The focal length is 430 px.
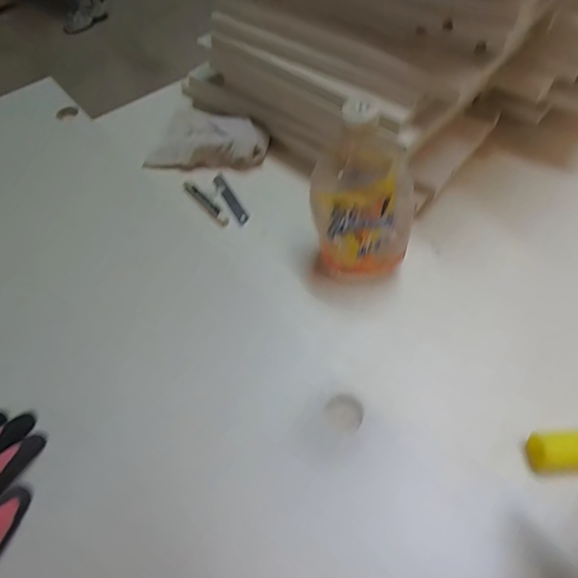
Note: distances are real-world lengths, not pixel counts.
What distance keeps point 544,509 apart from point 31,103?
0.888 meters

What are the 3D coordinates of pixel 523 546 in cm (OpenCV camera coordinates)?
(18.6, 20.4, 33.9)

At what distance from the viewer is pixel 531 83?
50.6cm

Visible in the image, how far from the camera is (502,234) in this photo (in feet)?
1.806

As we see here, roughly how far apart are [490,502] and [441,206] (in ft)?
1.120

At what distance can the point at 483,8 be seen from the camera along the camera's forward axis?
0.392 m

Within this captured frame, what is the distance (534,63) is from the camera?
0.500 metres

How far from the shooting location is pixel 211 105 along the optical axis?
67.6cm

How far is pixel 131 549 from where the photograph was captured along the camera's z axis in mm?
469

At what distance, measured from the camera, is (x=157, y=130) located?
28.31 inches

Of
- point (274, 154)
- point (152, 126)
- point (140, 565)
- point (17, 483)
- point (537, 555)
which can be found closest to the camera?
point (537, 555)

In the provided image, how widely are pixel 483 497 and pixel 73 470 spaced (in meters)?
0.375

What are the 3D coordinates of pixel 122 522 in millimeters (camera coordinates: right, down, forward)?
(-179, 252, 461)

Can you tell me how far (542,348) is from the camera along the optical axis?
0.447 meters

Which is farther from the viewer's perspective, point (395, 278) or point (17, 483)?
point (395, 278)

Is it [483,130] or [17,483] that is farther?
[483,130]

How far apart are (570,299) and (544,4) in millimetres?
317

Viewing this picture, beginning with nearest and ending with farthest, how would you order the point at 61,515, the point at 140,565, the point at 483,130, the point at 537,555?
the point at 537,555, the point at 61,515, the point at 140,565, the point at 483,130

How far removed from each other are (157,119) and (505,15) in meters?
0.531

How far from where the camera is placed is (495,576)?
1.106 ft

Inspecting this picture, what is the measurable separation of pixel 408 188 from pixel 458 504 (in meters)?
0.282

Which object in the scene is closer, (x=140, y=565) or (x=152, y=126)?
(x=140, y=565)

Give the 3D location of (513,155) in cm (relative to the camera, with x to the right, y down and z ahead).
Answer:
(31.3, -18.6, 59.8)
